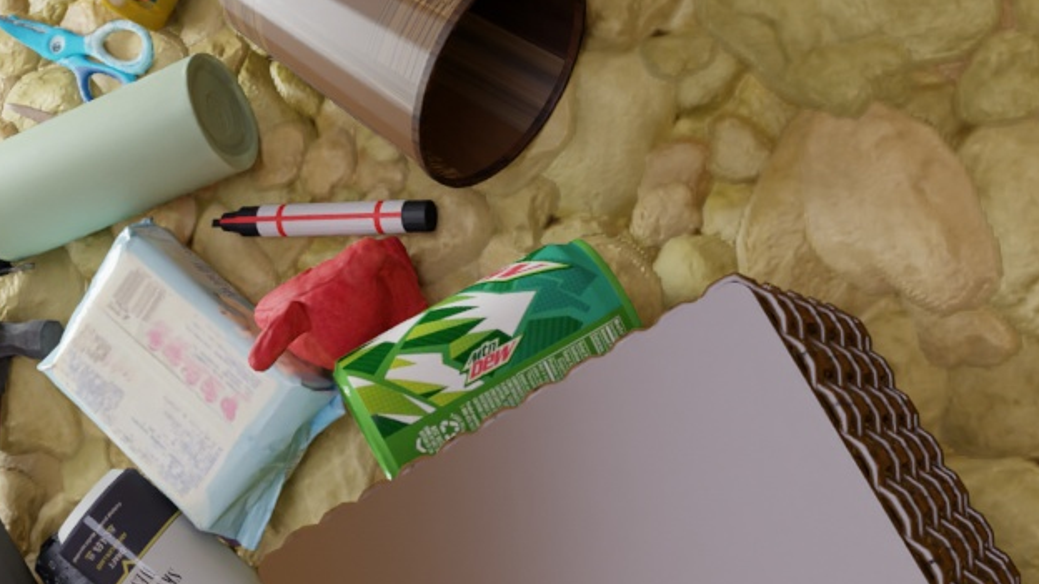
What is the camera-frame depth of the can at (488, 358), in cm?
77.5
